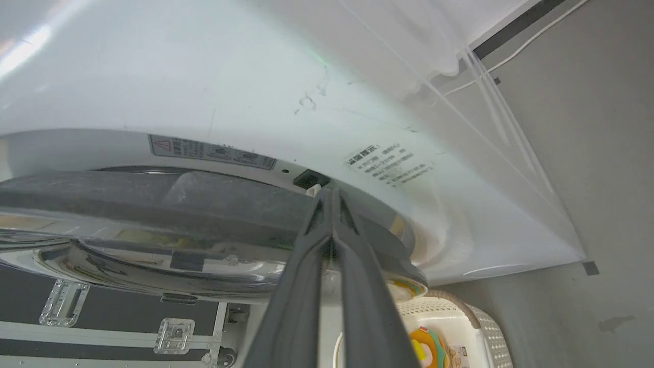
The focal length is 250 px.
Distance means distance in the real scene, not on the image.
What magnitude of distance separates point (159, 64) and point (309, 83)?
5.6cm

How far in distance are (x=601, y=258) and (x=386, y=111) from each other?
1.676 ft

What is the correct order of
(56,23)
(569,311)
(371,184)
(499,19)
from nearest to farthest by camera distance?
(56,23) → (371,184) → (569,311) → (499,19)

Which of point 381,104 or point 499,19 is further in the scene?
point 499,19

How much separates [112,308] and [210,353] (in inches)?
15.13

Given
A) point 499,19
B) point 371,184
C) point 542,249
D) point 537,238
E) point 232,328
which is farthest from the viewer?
point 232,328

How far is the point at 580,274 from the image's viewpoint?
38.5 cm

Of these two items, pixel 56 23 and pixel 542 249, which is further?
pixel 542 249

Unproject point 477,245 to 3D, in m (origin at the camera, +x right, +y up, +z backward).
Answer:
(0.161, -0.067, -0.260)

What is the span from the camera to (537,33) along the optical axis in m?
0.566

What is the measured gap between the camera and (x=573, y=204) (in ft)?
1.384

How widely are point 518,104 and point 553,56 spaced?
0.393 ft

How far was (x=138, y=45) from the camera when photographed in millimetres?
86

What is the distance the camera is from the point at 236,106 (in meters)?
0.109

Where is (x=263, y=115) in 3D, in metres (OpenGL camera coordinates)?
(-0.027, 0.029, -0.113)

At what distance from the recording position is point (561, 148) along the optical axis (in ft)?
1.527

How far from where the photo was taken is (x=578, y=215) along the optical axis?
412 mm

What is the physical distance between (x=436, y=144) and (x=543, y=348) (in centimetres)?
49.6

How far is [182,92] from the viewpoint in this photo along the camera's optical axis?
0.337ft

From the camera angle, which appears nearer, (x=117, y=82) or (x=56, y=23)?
(x=56, y=23)

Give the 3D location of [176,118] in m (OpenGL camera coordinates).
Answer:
(-0.068, 0.029, -0.115)

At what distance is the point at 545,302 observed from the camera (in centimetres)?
40.8

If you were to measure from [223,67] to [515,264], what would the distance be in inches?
17.45
